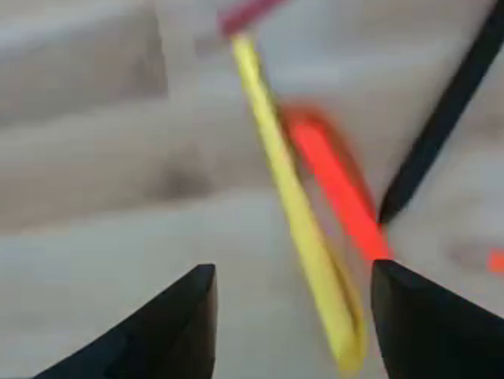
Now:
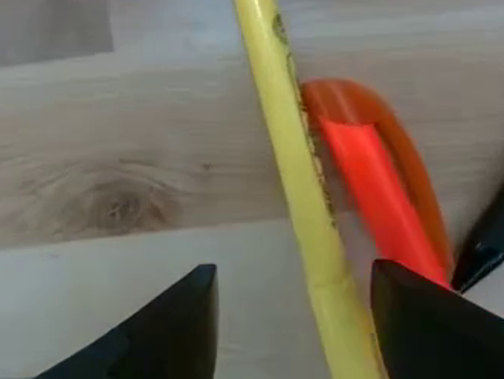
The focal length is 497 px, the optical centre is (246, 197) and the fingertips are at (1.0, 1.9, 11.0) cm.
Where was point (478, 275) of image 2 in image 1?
[391, 215]
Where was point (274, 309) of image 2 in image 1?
[271, 248]
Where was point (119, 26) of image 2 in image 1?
[171, 81]
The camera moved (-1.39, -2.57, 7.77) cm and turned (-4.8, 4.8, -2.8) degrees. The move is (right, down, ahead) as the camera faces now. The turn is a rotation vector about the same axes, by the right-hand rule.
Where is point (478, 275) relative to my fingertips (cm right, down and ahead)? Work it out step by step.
Same point in image 1: (391, 215)
Lens distortion: small
With the camera's turn undone = (391, 215) rotated by (4.8, -4.8, 2.8) degrees = (347, 179)
Parallax in x = 347 - 478 = -131 px
Pixels from centre = 347 - 246 = 101 px
Depth = (focal length * move right - pixels from centre * move ahead) / parallax = (497 * (-1.39) - 101 * 7.77) / (-131) = (-690.83 - 784.77) / (-131) = -1475.6 / (-131) = 11.3 cm
Right of the camera = (x - centre x) * depth / focal length = (478 - 246) * 11.3 / 497 = 5.3 cm
Down from the camera = (y - centre y) * depth / focal length = (275 - 197) * 11.3 / 497 = 1.8 cm
Offset = (right, down, depth) - fingertips = (5.3, 1.8, 11.3) - (1.0, 1.9, 11.0) = (4.3, -0.1, 0.3) cm
Would closing now pinch that exact spot? maybe
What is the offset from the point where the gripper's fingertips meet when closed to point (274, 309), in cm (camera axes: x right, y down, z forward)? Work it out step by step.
Same point in image 1: (271, 248)
Lens distortion: small
With the camera's turn undone = (271, 248) rotated by (4.8, -4.8, 2.8) degrees = (228, 206)
Parallax in y = 206 - 309 = -103 px
Pixels from centre = 206 - 197 = 9 px
Depth = (focal length * move down - pixels from centre * move ahead) / parallax = (497 * (-2.57) - 9 * 7.77) / (-103) = (-1277.29 - 69.93) / (-103) = -1347.22 / (-103) = 13.1 cm
Right of the camera = (x - centre x) * depth / focal length = (274 - 246) * 13.1 / 497 = 0.7 cm
Down from the camera = (y - centre y) * depth / focal length = (309 - 197) * 13.1 / 497 = 3.0 cm
Offset = (right, down, depth) - fingertips = (0.7, 3.0, 13.1) - (1.0, 1.9, 11.0) = (-0.3, 1.1, 2.1) cm
Would closing now pinch that exact spot? no
